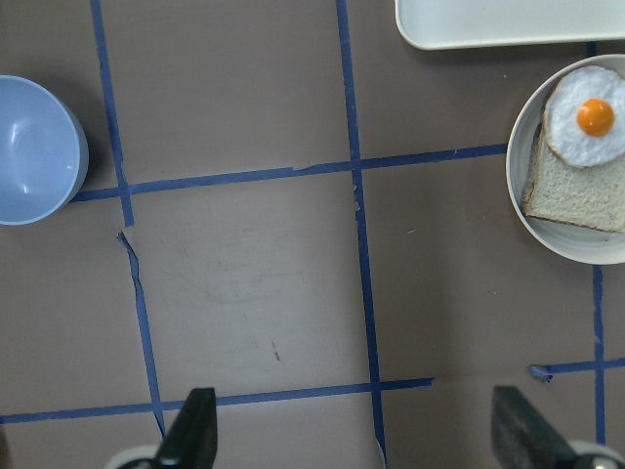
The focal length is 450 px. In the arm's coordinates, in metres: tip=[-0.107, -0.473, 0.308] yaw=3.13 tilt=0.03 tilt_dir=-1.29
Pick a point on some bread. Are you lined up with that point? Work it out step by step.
Bread: at (567, 194)
Where the gripper would land: (332, 266)
Offset right in the picture ≈ 0.228 m
Offset up in the picture ≈ 0.070 m
Picture right, in the arm's axes = (cos(yaw), sin(yaw)) = (cos(3.13), sin(3.13)) = (-1.000, 0.012)
Picture up, in the arm's axes = (-sin(yaw), cos(yaw)) = (-0.012, -1.000)
Move = offset right · picture right + offset up · picture up = 0.228 · (-1.000, 0.012) + 0.070 · (-0.012, -1.000) = (-0.229, -0.067) m
New position = tip + move = (-0.107, -0.473) + (-0.229, -0.067) = (-0.336, -0.540) m
Distance to move = √((-0.229)² + (-0.067)²) = 0.239 m
Lined up (within 0.02 m)? 0.239 ≥ 0.02, so no
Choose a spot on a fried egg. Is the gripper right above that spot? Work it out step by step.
Fried egg: at (584, 107)
Where the gripper would land: (332, 266)
Offset right in the picture ≈ 0.235 m
Offset up in the picture ≈ 0.150 m
Picture right, in the arm's axes = (cos(yaw), sin(yaw)) = (cos(3.13), sin(3.13)) = (-1.000, 0.012)
Picture up, in the arm's axes = (-sin(yaw), cos(yaw)) = (-0.012, -1.000)
Move = offset right · picture right + offset up · picture up = 0.235 · (-1.000, 0.012) + 0.150 · (-0.012, -1.000) = (-0.237, -0.147) m
New position = tip + move = (-0.107, -0.473) + (-0.237, -0.147) = (-0.344, -0.620) m
Distance to move = √((-0.237)² + (-0.147)²) = 0.279 m
Lined up (within 0.02 m)? 0.279 ≥ 0.02, so no
